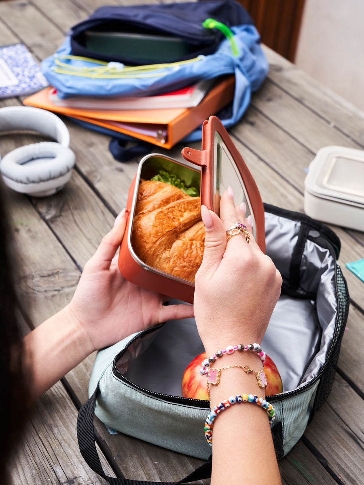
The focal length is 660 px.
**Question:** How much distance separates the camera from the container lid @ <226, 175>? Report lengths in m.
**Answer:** Its depth is about 0.581 meters.

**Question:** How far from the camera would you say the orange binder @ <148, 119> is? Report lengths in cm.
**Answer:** 85.4 centimeters, roughly.

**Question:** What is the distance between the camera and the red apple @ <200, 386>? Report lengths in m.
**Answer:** 0.554 meters from the camera.

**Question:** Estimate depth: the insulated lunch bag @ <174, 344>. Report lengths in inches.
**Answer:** 25.2 inches, roughly.

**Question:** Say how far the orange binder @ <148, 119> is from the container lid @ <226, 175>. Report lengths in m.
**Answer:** Straight line: 0.302 meters.

